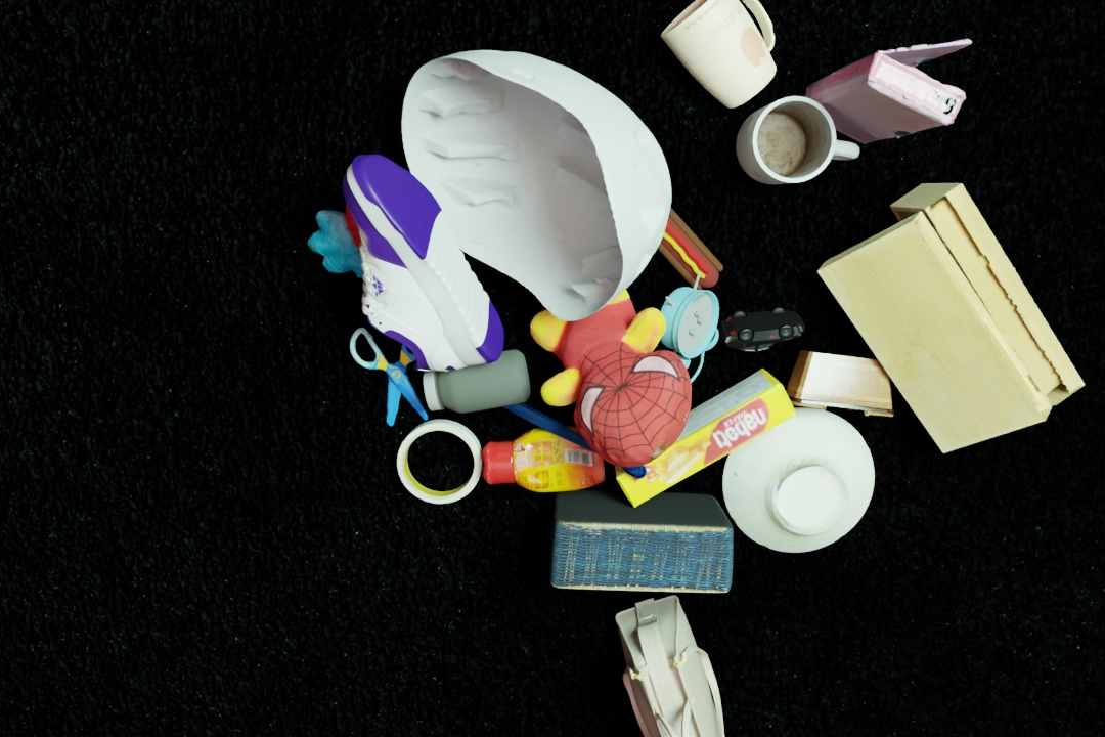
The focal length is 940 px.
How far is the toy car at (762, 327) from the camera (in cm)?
103.4
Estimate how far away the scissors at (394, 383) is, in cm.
103.4
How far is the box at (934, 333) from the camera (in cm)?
98.2
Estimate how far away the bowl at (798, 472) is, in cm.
105.4
